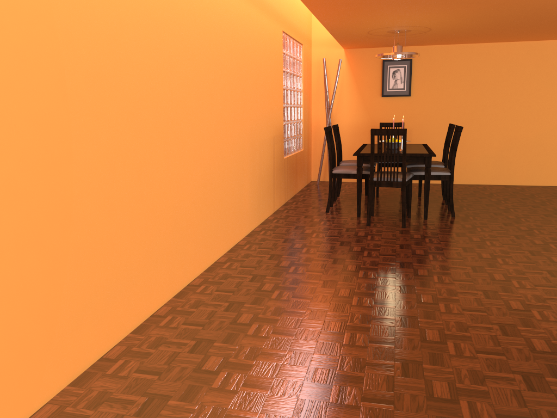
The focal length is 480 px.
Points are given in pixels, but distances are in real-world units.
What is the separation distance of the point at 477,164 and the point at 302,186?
87.7 inches

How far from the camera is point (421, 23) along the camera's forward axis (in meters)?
4.39

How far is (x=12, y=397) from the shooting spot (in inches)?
58.0

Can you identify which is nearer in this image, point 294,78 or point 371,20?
point 371,20

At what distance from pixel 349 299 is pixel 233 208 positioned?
127 cm

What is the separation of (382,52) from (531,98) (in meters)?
1.87

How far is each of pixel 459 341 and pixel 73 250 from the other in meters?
1.57

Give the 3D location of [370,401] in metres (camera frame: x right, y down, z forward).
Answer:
(0.30, 0.64, 1.60)

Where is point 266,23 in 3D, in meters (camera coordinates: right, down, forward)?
(-0.10, -1.58, 4.11)

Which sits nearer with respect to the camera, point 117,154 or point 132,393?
point 132,393

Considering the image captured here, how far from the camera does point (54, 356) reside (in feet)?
5.41

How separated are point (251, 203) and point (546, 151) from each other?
13.3ft

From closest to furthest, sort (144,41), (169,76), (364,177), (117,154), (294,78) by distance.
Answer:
(117,154), (144,41), (169,76), (364,177), (294,78)

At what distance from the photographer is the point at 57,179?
164cm

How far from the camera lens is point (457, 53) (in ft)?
19.3

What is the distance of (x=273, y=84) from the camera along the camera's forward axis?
444cm

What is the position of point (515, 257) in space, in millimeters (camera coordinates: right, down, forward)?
(1535, 315, 3118)

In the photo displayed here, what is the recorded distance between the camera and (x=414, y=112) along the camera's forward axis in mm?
6136

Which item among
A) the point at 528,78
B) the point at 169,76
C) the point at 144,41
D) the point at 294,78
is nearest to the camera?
the point at 144,41

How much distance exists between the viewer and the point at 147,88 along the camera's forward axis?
7.23ft

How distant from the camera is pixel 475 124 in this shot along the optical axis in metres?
6.00

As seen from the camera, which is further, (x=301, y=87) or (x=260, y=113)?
(x=301, y=87)

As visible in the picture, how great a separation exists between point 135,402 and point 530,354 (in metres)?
1.50
